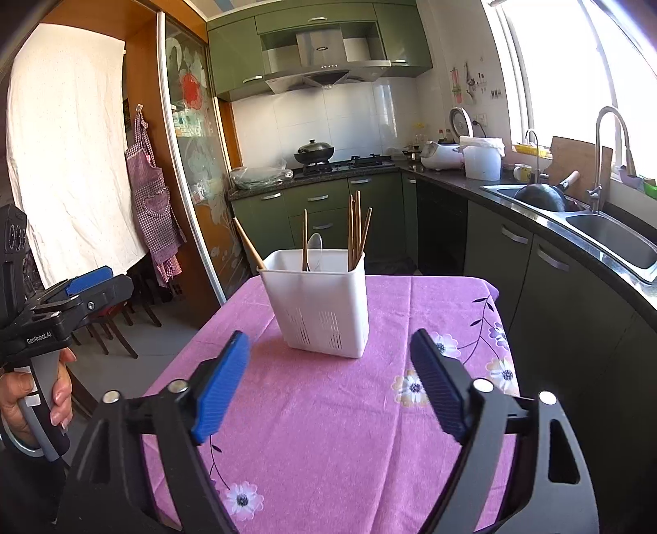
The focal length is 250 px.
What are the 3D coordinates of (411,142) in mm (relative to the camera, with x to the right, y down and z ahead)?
(799, -1203, 2060)

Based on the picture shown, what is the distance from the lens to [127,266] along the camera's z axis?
39.18 inches

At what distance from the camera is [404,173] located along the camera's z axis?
163.4cm

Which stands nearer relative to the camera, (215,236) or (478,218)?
(478,218)

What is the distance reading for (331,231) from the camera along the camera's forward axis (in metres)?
1.898

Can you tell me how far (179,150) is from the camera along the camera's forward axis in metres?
1.112

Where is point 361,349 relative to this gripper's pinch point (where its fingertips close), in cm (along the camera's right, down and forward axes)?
(5.1, 8.0, 23.4)

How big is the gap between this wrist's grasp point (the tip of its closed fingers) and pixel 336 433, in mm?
215

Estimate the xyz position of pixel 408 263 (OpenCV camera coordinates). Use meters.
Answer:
(0.659, -0.062, 1.964)

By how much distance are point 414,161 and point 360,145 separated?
0.564 m

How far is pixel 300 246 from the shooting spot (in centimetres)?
195.3

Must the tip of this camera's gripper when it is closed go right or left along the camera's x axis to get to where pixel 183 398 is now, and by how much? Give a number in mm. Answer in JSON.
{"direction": "left", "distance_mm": 49}

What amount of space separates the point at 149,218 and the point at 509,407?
1.491m

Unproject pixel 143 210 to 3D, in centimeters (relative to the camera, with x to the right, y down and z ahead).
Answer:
(-98.0, -32.5, 106.7)

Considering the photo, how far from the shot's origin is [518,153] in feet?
3.332

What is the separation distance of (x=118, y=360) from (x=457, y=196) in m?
2.507

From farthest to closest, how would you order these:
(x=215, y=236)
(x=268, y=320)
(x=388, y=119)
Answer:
1. (x=388, y=119)
2. (x=215, y=236)
3. (x=268, y=320)

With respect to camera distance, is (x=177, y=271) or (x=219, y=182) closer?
(x=177, y=271)

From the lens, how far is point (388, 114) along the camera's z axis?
195.0 cm

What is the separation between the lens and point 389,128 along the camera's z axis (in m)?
2.008

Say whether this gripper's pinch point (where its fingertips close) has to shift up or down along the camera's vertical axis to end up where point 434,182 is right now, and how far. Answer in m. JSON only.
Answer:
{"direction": "up", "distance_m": 0.490}

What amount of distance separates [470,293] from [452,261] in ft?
2.660

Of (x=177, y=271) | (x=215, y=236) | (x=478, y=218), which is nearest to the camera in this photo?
(x=478, y=218)

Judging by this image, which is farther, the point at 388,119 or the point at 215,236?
the point at 388,119

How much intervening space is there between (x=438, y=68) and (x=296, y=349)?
2205 millimetres

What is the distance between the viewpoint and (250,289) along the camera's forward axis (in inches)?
24.36

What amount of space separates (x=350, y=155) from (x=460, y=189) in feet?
4.690
